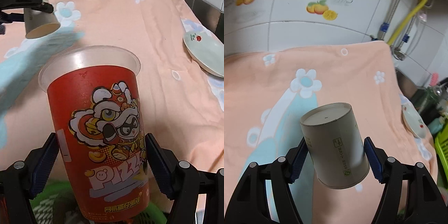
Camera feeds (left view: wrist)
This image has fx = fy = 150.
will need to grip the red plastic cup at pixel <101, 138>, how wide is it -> Approx. 59 millimetres.
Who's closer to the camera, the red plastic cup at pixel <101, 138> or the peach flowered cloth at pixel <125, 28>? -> The red plastic cup.
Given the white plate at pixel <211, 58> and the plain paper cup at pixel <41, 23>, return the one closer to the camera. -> The plain paper cup.
